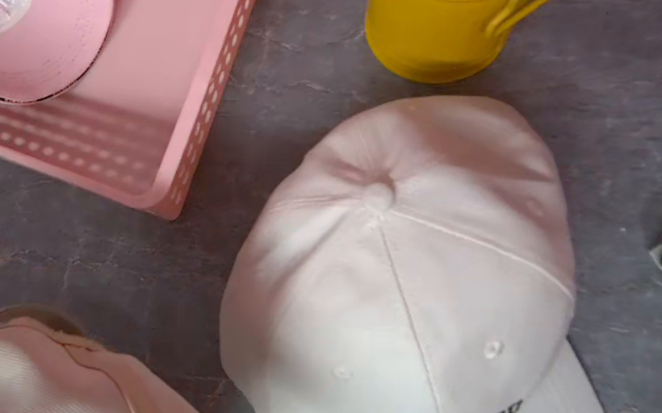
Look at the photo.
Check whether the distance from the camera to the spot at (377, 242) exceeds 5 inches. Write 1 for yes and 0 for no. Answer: 1
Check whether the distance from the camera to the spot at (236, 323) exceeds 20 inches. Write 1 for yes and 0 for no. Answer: 0
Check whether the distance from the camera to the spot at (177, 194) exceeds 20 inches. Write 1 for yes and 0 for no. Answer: 0
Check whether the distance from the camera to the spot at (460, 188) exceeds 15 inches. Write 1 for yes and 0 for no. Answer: 0
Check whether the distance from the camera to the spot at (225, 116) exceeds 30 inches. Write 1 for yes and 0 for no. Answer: 0
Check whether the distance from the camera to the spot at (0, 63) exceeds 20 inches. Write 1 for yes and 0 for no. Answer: 0
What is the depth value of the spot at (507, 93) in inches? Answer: 16.1 inches
